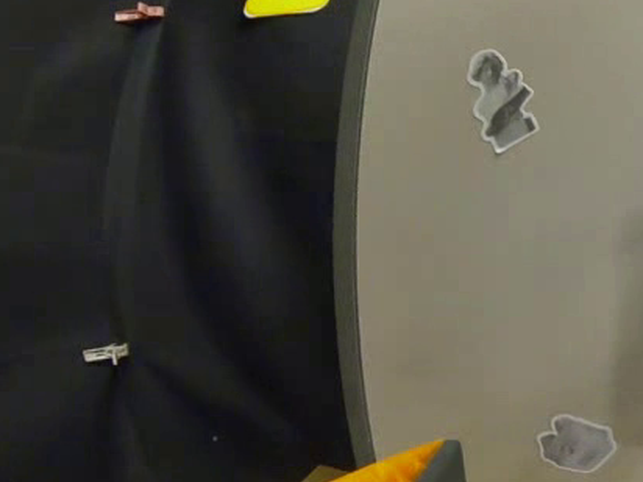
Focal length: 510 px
Tell me the distance between the camera and the surface at <317, 351>. Give it in centimetres. Leave out the unit.
91.4
Tell me the distance between the camera and the surface at <429, 396>. Give it in centimetres. Leave out the unit.
28.1
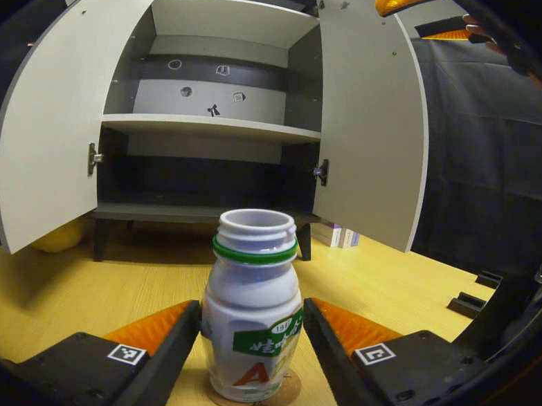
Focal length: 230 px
Tell me the distance between the camera and the bottle located at <253, 320>. Give it in centimetres. Leave out the unit.
9.6
Tell me the distance between the camera and the surface at <286, 250>. Give it in centimetres. Leave out the unit.
10.3
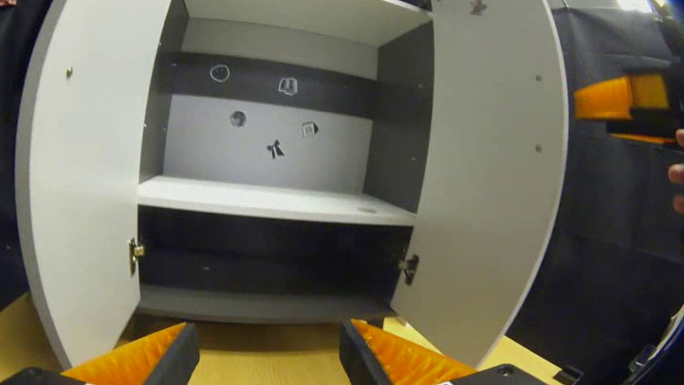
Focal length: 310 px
Tell me the distance between the camera and the surface at <372, 298>. Give it in centimetres. Leave out the unit.
58.7
Tell me the distance between the camera and the surface at <333, 365>. Give it in centimetres. Leave out the unit.
51.2
